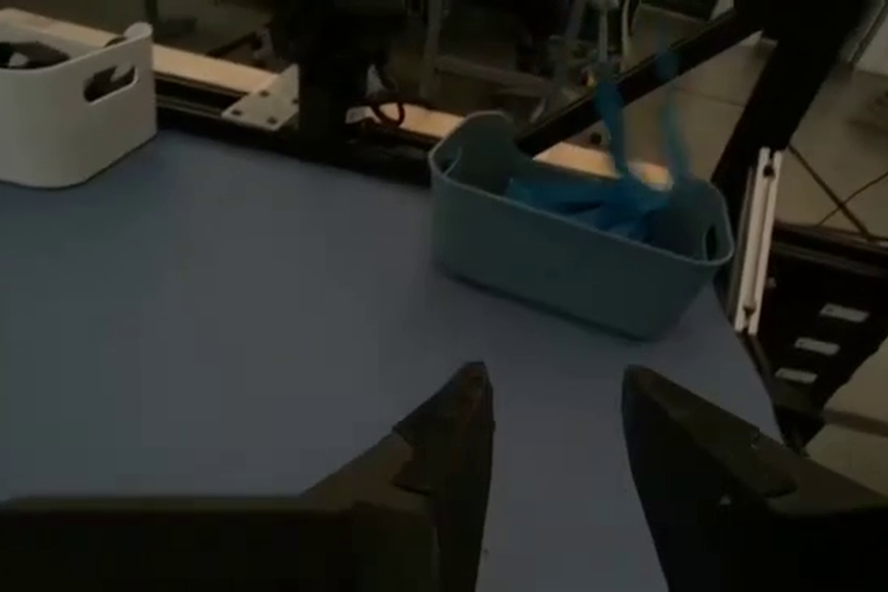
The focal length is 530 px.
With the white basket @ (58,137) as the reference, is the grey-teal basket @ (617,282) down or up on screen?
Down.
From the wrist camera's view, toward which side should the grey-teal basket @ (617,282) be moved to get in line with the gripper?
Left.
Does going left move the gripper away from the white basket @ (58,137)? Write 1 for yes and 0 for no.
0
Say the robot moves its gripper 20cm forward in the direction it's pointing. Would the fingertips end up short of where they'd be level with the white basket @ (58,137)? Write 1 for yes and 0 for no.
1
